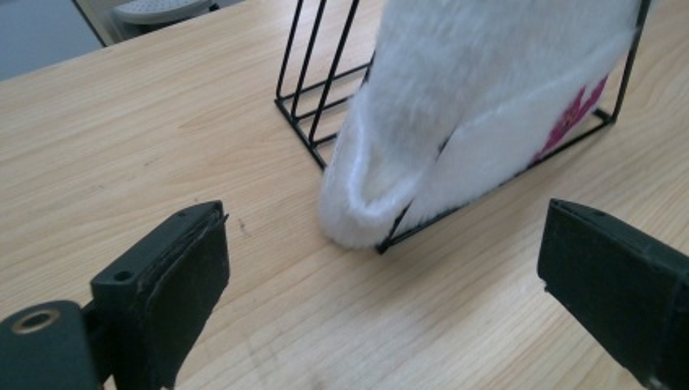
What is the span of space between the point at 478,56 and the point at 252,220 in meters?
0.154

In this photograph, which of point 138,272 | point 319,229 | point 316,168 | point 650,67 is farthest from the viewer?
point 650,67

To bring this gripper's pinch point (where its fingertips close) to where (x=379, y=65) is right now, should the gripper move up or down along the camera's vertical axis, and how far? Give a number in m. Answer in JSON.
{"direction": "up", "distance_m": 0.061}

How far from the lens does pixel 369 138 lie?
15.2 centimetres

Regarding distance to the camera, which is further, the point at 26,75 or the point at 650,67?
the point at 26,75

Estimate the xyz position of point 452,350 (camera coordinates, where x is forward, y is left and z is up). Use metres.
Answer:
(0.164, -0.050, -0.072)

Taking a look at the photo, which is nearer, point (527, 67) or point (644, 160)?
point (527, 67)

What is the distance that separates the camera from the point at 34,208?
0.241 meters

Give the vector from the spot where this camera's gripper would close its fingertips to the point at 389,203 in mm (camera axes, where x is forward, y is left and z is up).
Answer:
(33, -9, 4)

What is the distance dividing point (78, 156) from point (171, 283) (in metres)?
0.269

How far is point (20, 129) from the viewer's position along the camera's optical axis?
0.296 metres

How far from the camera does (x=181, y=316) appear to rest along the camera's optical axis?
71mm

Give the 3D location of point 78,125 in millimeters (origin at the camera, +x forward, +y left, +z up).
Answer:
(293, 223, 58)

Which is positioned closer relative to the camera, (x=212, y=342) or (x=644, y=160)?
(x=212, y=342)

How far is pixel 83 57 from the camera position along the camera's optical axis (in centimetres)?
36.4

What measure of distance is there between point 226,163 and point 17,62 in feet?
4.060

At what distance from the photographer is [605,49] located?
0.171 meters

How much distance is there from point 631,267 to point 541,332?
115 millimetres

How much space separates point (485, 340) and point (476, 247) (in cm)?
5.0

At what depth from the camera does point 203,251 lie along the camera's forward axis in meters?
0.080

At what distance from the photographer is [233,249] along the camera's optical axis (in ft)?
0.681

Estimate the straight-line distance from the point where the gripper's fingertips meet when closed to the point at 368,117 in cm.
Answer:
5.6

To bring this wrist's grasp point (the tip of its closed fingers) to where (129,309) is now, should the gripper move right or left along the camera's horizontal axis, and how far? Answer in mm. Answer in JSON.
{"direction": "left", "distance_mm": 46}

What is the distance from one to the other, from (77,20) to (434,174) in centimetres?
132.1

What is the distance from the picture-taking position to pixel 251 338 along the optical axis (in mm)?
176

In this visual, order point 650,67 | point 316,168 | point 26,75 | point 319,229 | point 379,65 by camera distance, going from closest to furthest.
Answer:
point 379,65 → point 319,229 → point 316,168 → point 650,67 → point 26,75

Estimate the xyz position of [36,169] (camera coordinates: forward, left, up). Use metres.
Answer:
(0.264, 0.232, 0.019)
